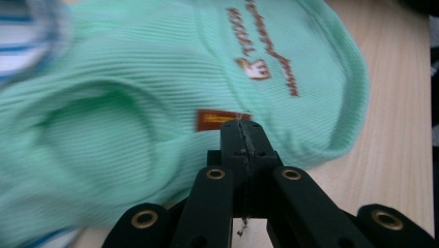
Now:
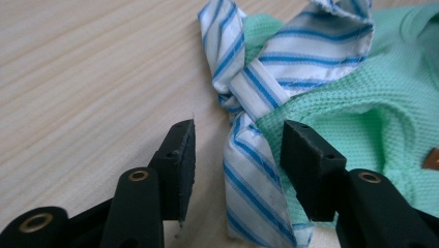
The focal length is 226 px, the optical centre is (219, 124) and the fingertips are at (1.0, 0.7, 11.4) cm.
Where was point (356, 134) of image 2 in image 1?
[123, 116]
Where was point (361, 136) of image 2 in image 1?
[129, 117]
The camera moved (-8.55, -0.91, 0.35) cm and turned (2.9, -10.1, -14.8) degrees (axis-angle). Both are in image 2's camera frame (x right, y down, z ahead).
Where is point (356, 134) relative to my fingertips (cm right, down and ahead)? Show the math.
In image 1: (123, 116)
Lens distortion: small
With the camera's turn undone = (123, 116) rotated by (-2.9, 10.1, 14.8) degrees = (170, 110)
Parallax in x = 170 - 356 = -186 px
Pixels from centre = 170 - 219 = -49 px
Depth = (focal length * move right - pixels from centre * move ahead) / parallax = (226 * (-8.55) - (-49) * 0.35) / (-186) = (-1932.3 - (-17.15)) / (-186) = -1915.15 / (-186) = 10.3 cm
Right of the camera = (x - centre x) * depth / focal length = (356 - 219) * 10.3 / 226 = 6.2 cm
Down from the camera = (y - centre y) * depth / focal length = (134 - 124) * 10.3 / 226 = 0.5 cm
From the fingertips = (right, down, depth) - fingertips = (6.2, 0.5, 10.3) - (1.0, 0.7, 11.4) = (5.2, -0.2, -1.1) cm
Between the fingers? no
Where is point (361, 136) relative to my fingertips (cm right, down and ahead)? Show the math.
In image 1: (129, 117)
Lens distortion: small
With the camera's turn undone = (129, 117) rotated by (-2.9, 10.1, 14.8) degrees = (175, 112)
Parallax in x = 175 - 361 = -186 px
Pixels from centre = 175 - 219 = -44 px
Depth = (focal length * move right - pixels from centre * move ahead) / parallax = (226 * (-8.55) - (-44) * 0.35) / (-186) = (-1932.3 - (-15.4)) / (-186) = -1916.9 / (-186) = 10.3 cm
Right of the camera = (x - centre x) * depth / focal length = (361 - 219) * 10.3 / 226 = 6.5 cm
Down from the camera = (y - centre y) * depth / focal length = (136 - 124) * 10.3 / 226 = 0.5 cm
From the fingertips = (right, down, depth) - fingertips = (6.5, 0.5, 10.3) - (1.0, 0.7, 11.4) = (5.5, -0.2, -1.1) cm
Between the fingers? no
